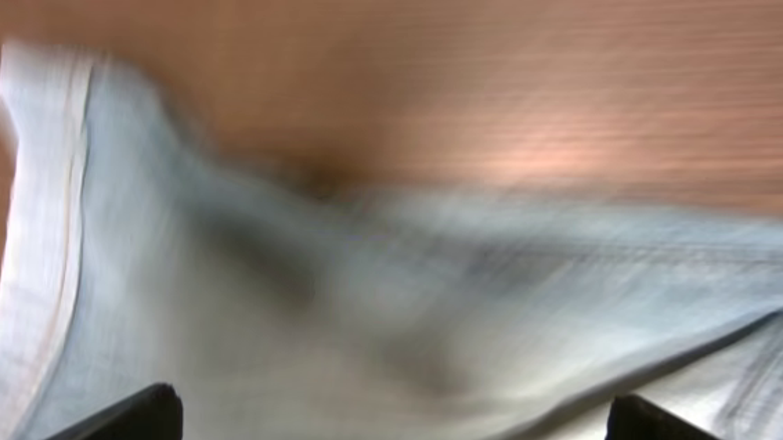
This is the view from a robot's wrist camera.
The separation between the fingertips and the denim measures 101 millimeters.
